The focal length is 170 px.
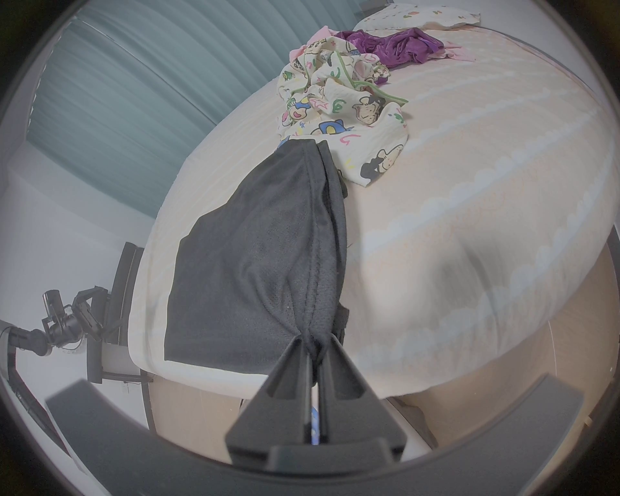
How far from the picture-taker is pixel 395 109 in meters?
0.121

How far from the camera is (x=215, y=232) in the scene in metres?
0.209

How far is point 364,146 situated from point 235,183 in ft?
0.809

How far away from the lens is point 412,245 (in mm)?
106

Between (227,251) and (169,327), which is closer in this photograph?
(227,251)

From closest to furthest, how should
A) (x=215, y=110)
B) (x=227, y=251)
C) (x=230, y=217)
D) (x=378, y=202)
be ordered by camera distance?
(x=378, y=202) < (x=227, y=251) < (x=230, y=217) < (x=215, y=110)

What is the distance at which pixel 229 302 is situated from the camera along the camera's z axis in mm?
151

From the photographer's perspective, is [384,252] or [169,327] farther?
[169,327]

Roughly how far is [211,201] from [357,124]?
0.314 m

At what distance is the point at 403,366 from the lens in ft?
0.277

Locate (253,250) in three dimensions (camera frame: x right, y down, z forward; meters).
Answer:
(-0.052, 0.002, 0.150)

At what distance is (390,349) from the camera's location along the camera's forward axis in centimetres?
9.1

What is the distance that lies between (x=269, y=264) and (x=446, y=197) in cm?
15.0

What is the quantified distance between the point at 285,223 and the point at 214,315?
12.7 centimetres

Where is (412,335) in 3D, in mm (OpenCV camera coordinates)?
(64, 54, 87)

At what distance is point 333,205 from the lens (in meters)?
0.117

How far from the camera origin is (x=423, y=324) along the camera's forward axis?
0.281 feet

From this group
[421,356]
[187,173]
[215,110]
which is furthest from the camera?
[215,110]

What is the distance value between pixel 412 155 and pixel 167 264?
0.531 metres

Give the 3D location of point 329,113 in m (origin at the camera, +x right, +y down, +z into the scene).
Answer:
(0.023, -0.157, 0.162)

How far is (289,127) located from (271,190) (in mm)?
128

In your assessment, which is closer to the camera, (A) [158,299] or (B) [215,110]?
(A) [158,299]

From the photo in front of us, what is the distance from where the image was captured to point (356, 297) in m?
0.113
